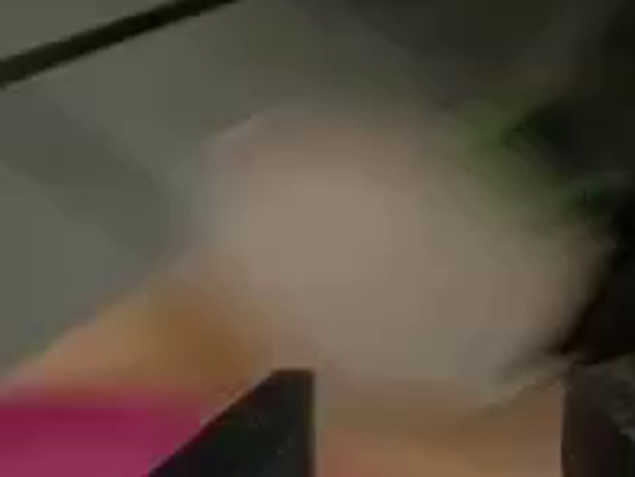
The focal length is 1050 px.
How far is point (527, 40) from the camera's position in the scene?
3167 millimetres

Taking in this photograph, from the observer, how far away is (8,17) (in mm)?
2326

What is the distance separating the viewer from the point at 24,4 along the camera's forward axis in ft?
7.831

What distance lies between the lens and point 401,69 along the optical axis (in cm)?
275.5

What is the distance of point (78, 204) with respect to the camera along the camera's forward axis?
198.1 centimetres

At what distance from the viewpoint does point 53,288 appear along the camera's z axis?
1.816 m

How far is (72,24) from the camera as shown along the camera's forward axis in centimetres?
239.1

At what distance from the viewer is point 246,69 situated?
2.489 metres

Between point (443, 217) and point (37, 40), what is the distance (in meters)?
1.948

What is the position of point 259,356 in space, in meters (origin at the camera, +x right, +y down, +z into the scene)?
(-0.023, 0.047, 0.415)

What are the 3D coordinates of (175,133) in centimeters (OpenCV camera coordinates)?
(-29.8, -22.2, 223.2)

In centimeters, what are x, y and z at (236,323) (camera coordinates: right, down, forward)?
(-3.1, 3.4, 41.5)

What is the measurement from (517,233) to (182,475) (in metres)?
0.473

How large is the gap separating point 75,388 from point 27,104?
6.099 feet

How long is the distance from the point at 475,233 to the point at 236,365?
0.548ft

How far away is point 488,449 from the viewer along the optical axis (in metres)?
0.427
